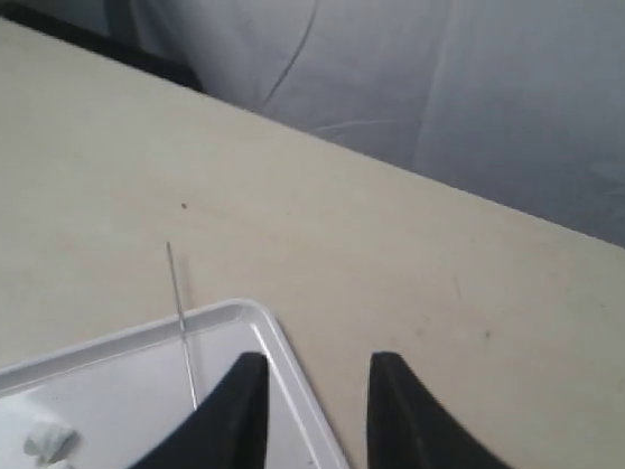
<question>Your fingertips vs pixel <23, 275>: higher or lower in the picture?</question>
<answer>Lower.</answer>
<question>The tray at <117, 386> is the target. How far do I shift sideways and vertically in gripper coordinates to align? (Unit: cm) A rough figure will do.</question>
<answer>15 centimeters to the left, 17 centimeters down.</answer>
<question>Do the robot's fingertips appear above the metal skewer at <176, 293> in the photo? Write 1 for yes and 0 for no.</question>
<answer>0.</answer>
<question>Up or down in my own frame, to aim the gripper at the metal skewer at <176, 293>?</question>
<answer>Down.</answer>
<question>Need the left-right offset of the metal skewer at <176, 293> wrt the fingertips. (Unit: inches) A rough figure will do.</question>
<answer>5 inches to the left.</answer>
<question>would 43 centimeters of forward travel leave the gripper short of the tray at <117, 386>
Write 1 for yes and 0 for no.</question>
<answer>0</answer>
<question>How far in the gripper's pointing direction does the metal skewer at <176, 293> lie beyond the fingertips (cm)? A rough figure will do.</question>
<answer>Approx. 33 centimeters.</answer>
